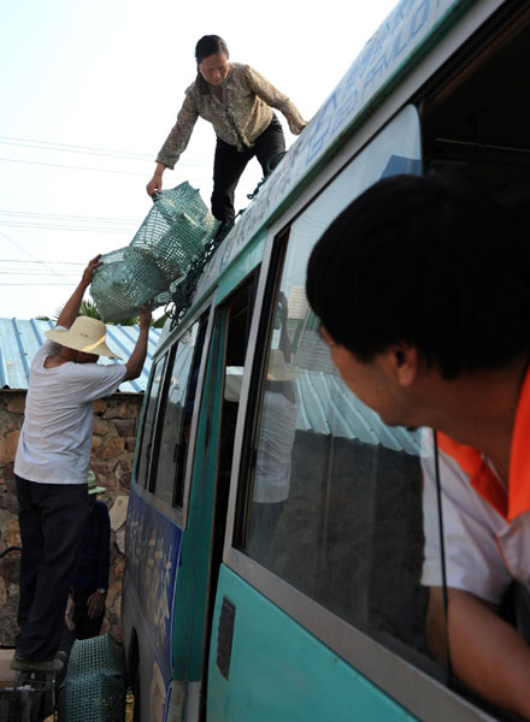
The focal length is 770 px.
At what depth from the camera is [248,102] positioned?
4289 millimetres

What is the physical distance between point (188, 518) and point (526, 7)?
7.82 feet

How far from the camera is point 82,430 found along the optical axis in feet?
15.7

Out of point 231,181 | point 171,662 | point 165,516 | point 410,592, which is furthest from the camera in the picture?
point 231,181

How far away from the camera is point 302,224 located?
82.5 inches

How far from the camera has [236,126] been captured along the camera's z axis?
4332 millimetres

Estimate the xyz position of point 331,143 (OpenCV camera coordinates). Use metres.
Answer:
(0.16, -0.52, 1.86)

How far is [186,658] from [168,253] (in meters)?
2.15

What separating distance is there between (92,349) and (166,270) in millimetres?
838

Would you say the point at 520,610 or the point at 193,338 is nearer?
the point at 520,610

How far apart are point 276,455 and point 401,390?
1.03m

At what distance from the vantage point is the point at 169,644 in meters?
3.07

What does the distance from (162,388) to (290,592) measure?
3566 millimetres

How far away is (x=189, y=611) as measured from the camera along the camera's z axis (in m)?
3.06

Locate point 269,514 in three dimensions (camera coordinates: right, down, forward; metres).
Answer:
(0.01, 0.41, 2.06)

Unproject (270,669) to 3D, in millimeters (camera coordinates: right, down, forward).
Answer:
(12, 685, 1715)

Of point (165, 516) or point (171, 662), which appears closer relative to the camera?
point (171, 662)

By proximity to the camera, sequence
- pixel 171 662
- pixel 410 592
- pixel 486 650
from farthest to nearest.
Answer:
pixel 171 662 → pixel 410 592 → pixel 486 650

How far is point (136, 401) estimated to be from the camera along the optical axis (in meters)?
9.22

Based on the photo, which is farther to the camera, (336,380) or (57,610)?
(57,610)

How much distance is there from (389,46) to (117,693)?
3.89 meters

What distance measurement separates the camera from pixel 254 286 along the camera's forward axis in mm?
2637

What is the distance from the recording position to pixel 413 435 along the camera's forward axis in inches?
51.7
